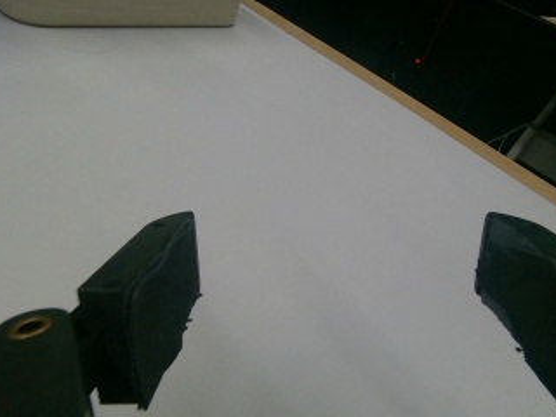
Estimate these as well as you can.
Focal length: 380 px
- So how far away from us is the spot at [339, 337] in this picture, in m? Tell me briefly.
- From the viewpoint of this photo, the spot at [339, 337] is 0.187m away.
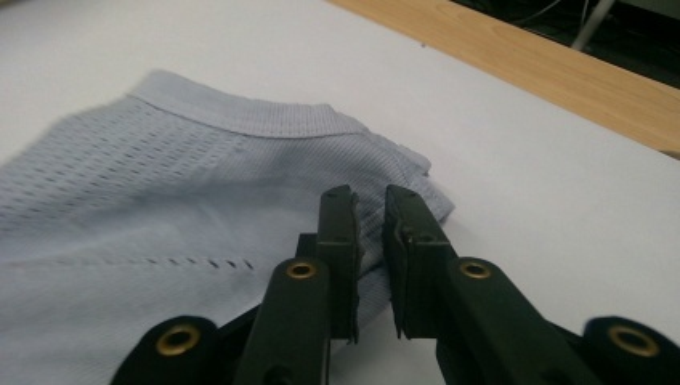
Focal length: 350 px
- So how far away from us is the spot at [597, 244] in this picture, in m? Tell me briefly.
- From the viewpoint of this photo, the spot at [597, 244] is 0.132m away.
